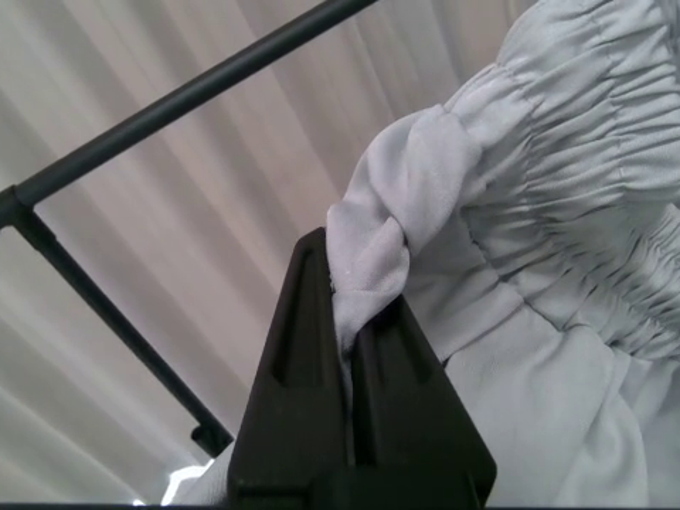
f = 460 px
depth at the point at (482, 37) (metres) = 1.2
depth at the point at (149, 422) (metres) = 1.4
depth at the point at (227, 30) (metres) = 1.0
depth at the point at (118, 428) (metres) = 1.4
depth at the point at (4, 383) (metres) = 1.2
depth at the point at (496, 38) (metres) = 1.2
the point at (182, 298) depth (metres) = 1.2
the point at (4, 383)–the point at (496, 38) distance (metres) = 1.6
